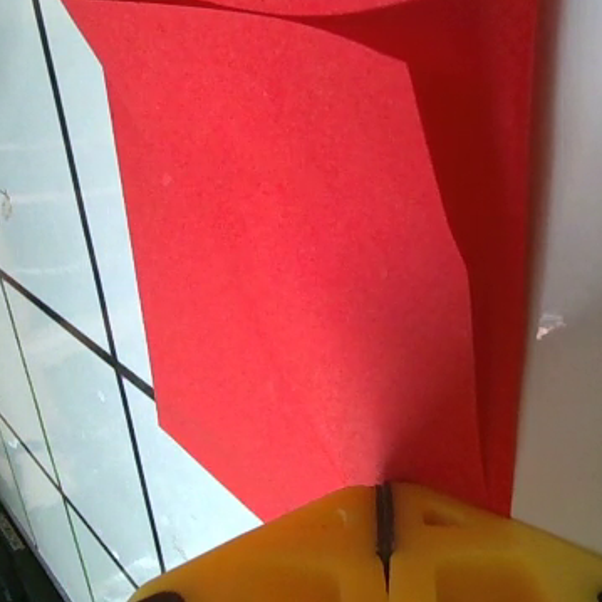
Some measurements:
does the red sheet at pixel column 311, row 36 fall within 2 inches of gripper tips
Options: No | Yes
No
